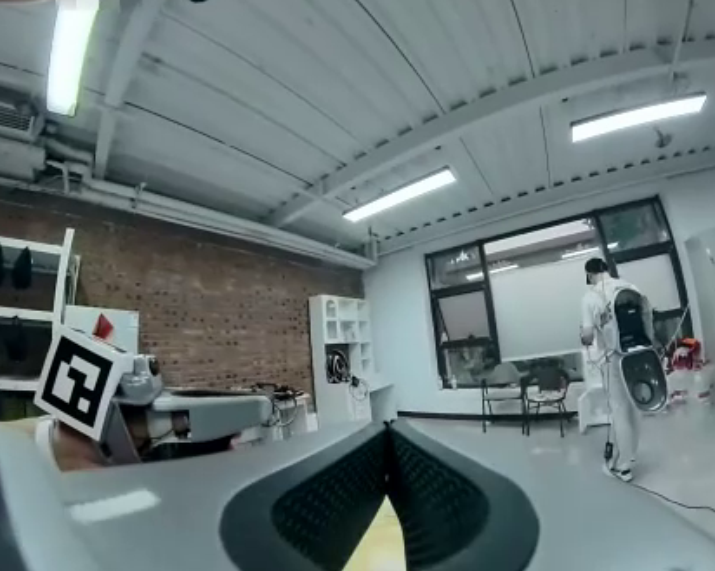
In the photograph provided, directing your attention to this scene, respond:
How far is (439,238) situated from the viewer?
12.581 feet

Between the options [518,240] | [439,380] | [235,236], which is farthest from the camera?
[439,380]

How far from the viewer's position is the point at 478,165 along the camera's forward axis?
7.831 ft

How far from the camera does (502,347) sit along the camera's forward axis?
321.7cm

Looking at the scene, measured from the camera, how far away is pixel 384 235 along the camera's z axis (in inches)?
161.13

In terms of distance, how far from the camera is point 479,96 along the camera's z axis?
155.7 cm

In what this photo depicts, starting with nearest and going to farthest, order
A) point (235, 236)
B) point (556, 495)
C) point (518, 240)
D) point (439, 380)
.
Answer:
1. point (556, 495)
2. point (235, 236)
3. point (518, 240)
4. point (439, 380)

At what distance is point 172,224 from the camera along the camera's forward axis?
2.408 m

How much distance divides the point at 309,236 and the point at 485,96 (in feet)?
9.720

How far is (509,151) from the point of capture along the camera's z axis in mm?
2130

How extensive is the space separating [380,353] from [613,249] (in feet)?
11.947

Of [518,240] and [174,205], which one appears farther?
[518,240]

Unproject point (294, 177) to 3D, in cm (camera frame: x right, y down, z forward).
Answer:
(-64.9, -108.0, 253.7)

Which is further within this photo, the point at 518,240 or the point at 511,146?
the point at 518,240

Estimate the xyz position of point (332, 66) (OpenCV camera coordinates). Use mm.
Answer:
(-190, -1374, 1389)

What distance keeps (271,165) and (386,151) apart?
107.2cm

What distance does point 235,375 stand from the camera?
2600 millimetres

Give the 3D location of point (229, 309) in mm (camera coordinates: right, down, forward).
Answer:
(-1384, 255, 2727)

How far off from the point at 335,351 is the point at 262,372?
3.085 ft

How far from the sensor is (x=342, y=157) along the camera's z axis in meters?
2.275

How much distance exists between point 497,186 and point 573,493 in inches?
121.11

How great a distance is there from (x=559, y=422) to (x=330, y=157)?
147.13 inches

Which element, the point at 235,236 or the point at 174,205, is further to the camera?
the point at 235,236
